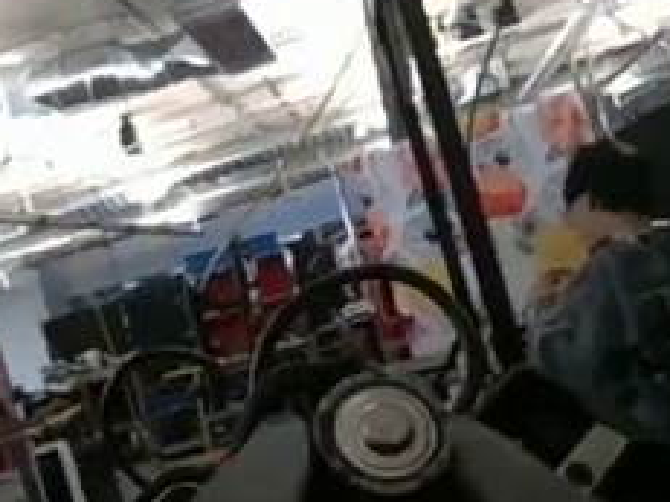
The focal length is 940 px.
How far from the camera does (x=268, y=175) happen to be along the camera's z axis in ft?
17.611

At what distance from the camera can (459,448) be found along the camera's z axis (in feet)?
0.313

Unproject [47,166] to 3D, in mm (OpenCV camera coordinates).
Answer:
(-1626, -473, 5272)

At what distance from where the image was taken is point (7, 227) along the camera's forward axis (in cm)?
522.3

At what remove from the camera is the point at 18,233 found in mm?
5234

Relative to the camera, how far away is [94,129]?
17.488 ft

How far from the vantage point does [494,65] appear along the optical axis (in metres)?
5.301

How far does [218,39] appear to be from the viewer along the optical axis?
4900 mm

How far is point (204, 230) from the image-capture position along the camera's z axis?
535.3cm

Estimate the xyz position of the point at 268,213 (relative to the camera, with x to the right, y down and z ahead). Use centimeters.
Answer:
(-37.8, -20.6, 525.4)

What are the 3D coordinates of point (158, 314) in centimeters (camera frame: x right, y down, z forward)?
(-99.2, 35.8, 520.6)

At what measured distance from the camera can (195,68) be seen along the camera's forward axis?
5207mm
